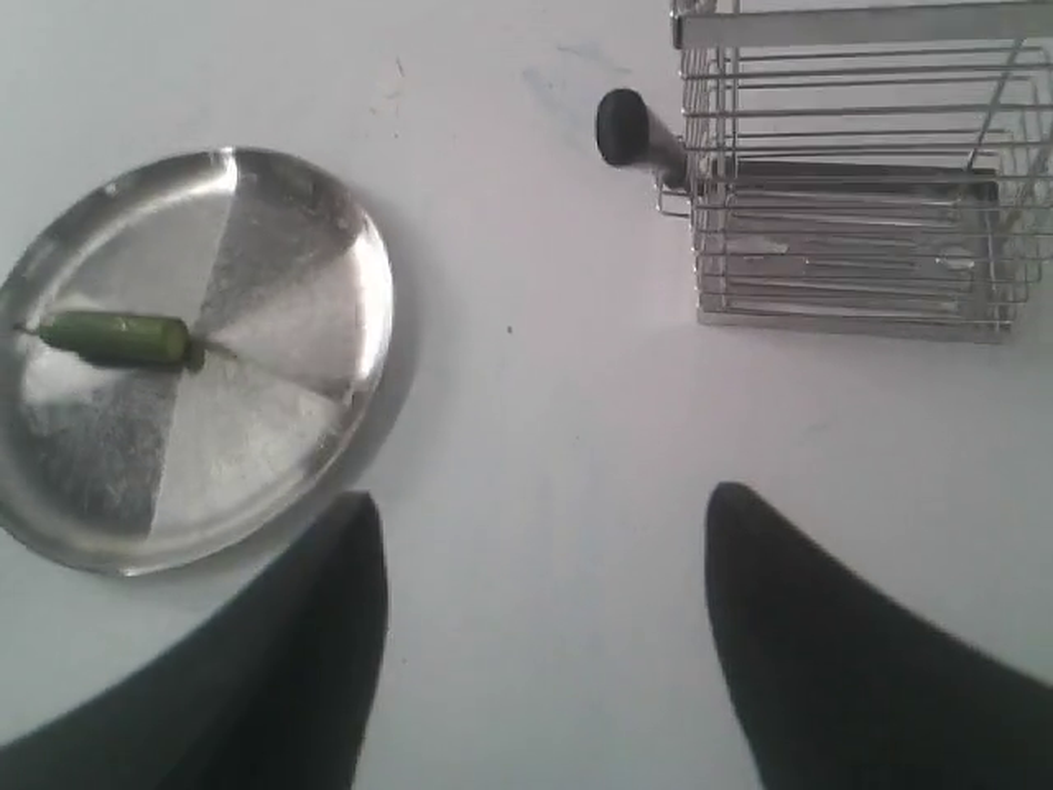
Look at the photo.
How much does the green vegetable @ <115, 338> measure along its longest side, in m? Roughly 0.101m
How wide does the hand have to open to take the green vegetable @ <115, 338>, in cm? Roughly 3.1cm
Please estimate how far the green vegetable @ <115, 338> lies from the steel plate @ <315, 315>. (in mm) Roughly 115mm
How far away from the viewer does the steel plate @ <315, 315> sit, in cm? Roughly 47.4cm
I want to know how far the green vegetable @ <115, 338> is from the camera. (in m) Roughly 0.473m
